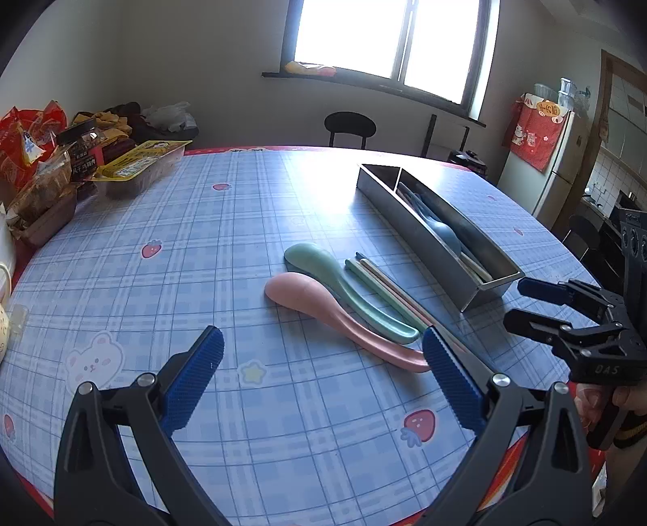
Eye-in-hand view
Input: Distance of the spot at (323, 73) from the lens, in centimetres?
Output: It's about 97.8 cm away.
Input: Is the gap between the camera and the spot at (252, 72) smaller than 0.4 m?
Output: no
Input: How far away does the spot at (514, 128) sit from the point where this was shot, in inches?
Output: Somewhere near 51.1 in.
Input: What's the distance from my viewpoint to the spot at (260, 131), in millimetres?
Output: Somewhere near 1102 mm.
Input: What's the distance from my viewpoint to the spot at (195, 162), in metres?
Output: Roughly 0.418 m.
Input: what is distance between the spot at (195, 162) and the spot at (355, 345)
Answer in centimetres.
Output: It's about 44.6 cm.
